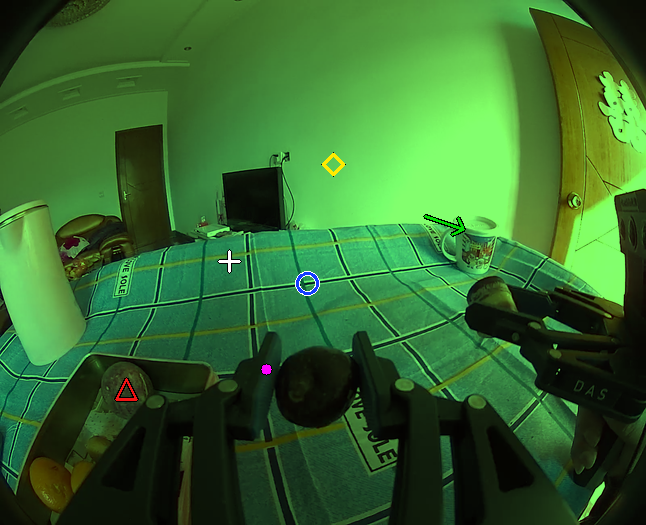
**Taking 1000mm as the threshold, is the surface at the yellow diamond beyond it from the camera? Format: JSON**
{"estimate": true}

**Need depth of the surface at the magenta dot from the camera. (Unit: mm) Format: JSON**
{"estimate_mm": 90}

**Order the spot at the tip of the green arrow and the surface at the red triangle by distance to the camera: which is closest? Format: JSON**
{"estimate": "surface at the red triangle"}

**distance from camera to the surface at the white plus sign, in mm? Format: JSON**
{"estimate_mm": 386}

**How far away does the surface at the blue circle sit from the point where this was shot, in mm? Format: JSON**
{"estimate_mm": 377}

